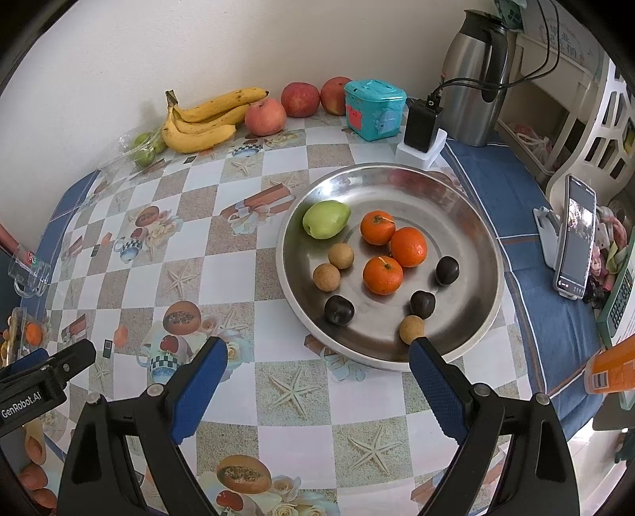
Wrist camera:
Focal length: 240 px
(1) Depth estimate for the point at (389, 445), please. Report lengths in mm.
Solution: 167 millimeters.
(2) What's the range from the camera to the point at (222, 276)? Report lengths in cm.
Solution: 25.8 centimeters.
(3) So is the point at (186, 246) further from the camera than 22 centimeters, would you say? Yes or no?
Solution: Yes.
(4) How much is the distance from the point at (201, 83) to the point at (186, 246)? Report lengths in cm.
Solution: 39.3 centimeters.
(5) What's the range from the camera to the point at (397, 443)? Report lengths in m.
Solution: 0.168 meters.
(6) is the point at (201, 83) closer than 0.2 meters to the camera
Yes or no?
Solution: No.
